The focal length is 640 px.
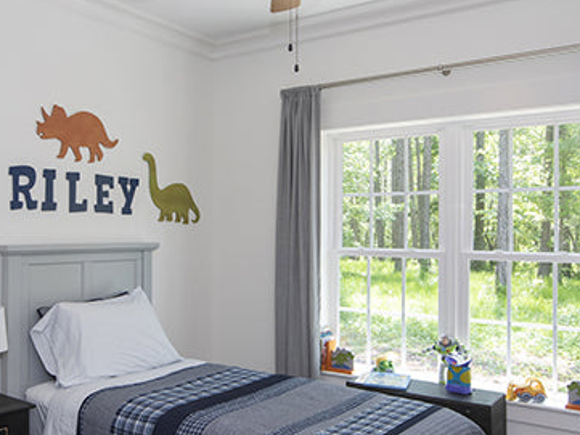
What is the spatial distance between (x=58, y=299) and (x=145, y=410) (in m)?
1.10

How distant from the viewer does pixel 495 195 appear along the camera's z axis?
12.5 ft

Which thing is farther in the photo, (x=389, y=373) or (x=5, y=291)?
(x=389, y=373)

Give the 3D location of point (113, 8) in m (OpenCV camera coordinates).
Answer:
(-1.05, -1.22, 3.84)

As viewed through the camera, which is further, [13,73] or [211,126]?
[211,126]

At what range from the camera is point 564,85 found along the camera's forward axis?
3517 mm

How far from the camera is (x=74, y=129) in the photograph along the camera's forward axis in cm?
360

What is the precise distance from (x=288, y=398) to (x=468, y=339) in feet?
4.66

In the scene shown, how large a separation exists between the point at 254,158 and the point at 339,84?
76 cm

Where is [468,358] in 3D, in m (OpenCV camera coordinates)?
(0.95, 0.77, 3.54)

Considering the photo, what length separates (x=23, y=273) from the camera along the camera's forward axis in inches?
126

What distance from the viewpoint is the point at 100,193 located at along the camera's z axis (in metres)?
3.74

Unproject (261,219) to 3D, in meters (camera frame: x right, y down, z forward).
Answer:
(-0.21, 0.02, 4.40)

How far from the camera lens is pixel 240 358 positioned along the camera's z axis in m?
4.43

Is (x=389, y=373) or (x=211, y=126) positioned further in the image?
(x=211, y=126)

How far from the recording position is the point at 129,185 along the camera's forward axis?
13.0 ft

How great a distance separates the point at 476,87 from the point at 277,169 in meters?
1.30

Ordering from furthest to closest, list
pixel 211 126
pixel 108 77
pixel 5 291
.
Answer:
1. pixel 211 126
2. pixel 108 77
3. pixel 5 291

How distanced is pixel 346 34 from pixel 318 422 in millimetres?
2529

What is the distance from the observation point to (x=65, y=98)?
3.57 metres

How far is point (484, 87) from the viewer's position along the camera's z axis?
12.2 feet

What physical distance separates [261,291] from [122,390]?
65.3 inches

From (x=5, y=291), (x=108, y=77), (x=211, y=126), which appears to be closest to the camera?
(x=5, y=291)
